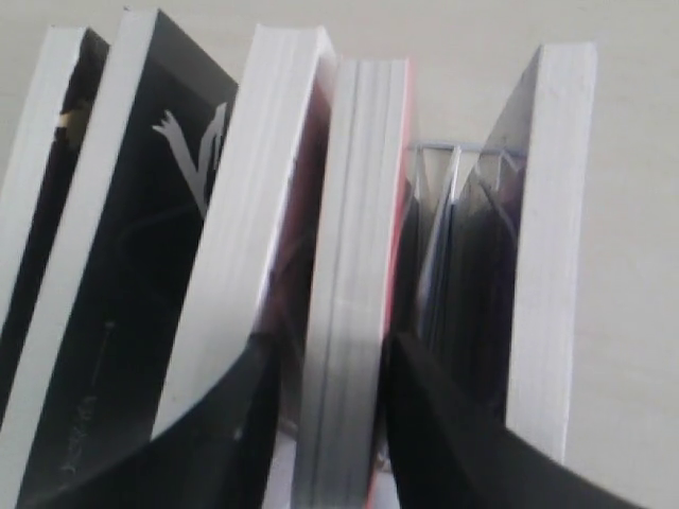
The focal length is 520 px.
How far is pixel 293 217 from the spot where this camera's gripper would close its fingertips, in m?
0.037

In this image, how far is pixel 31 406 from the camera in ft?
0.430

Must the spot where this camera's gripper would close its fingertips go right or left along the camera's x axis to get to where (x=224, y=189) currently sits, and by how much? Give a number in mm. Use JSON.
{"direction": "left", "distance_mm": 26}

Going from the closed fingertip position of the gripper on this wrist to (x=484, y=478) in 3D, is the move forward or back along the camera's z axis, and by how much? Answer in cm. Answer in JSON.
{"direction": "back", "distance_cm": 5.4}

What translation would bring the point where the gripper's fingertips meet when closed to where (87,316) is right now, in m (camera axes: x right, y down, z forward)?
(-0.067, -0.009, 0.022)

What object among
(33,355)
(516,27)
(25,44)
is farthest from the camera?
(25,44)

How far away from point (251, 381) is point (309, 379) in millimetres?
16

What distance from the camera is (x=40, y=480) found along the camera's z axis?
0.138 metres

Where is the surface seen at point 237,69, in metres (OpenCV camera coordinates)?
(-0.070, -0.113, 0.363)

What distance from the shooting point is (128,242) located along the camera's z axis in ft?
0.496

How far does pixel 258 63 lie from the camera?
12.7cm

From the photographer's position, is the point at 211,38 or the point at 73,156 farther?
the point at 211,38

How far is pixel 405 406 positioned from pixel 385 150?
53 mm

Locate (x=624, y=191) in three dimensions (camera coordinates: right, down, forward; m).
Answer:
(0.162, -0.023, 0.298)

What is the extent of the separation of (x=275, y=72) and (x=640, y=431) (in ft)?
0.902

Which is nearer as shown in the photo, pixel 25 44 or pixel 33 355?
pixel 33 355

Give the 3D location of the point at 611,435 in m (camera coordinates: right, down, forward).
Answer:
(0.147, 0.109, 0.283)

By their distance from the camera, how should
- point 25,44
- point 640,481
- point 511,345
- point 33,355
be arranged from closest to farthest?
1. point 511,345
2. point 33,355
3. point 640,481
4. point 25,44

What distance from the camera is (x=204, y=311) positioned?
11.8cm

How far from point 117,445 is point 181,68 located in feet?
0.389

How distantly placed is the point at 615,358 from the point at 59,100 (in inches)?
11.37

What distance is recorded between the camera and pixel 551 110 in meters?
0.112

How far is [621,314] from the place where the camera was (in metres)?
0.290

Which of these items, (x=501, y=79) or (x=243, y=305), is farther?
(x=501, y=79)

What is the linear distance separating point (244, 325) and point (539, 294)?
63mm

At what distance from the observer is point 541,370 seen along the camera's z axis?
0.341 ft

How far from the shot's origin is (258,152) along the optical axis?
123 mm
